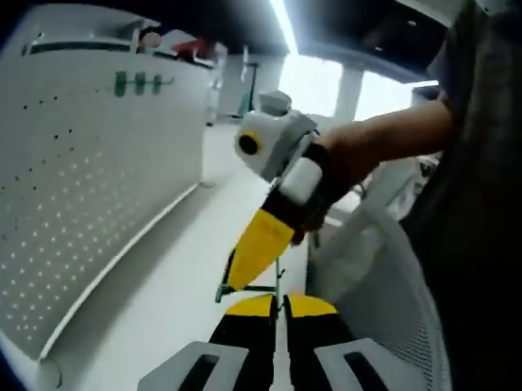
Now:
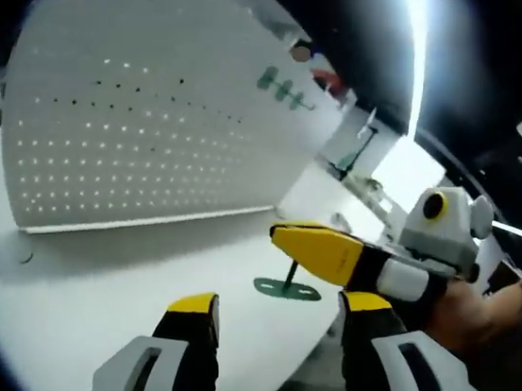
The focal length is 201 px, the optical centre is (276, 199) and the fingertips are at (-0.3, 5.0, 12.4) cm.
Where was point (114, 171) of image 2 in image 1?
[56, 247]
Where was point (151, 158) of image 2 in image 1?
[74, 214]
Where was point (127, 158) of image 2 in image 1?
[58, 227]
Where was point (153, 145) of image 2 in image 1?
[68, 203]
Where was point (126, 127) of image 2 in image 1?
[40, 205]
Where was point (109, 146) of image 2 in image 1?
[40, 230]
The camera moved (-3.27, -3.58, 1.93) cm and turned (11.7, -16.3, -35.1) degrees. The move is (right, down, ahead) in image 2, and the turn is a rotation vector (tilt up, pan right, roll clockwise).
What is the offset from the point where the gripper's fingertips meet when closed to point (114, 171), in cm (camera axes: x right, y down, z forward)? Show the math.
Match in image 1: (56, 247)
Lens distortion: too large to triangulate
Depth by eye ≈ 20.9 cm
Right of the camera ≈ -22.4 cm
Down from the camera ≈ -3.9 cm
Offset = (right, down, depth) - fingertips = (-22.4, -3.9, 20.9) - (-0.3, 5.0, 12.4) = (-22.1, -8.9, 8.5) cm
Would the fingertips close on that exact spot? no
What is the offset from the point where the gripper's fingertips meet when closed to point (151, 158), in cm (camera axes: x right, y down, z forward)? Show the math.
Match in image 1: (74, 214)
Lens distortion: too large to triangulate
Depth by eye ≈ 24.4 cm
Right of the camera ≈ -18.0 cm
Down from the camera ≈ -6.0 cm
Offset = (right, down, depth) - fingertips = (-18.0, -6.0, 24.4) - (-0.3, 5.0, 12.4) = (-17.7, -11.0, 12.0) cm
Would the fingertips close on that exact spot? no
